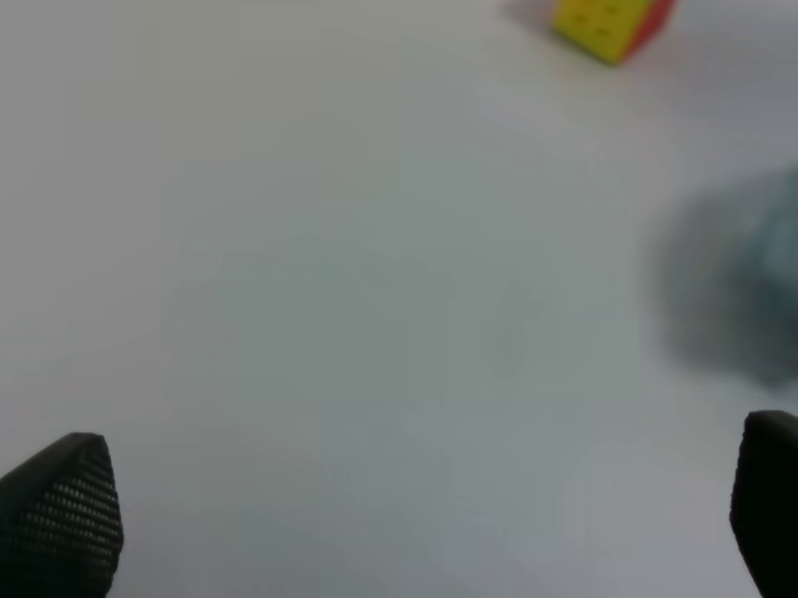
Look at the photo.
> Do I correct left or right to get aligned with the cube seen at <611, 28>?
Looks like right.
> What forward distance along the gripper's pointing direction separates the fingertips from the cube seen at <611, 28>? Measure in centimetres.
Something like 40.3 centimetres.
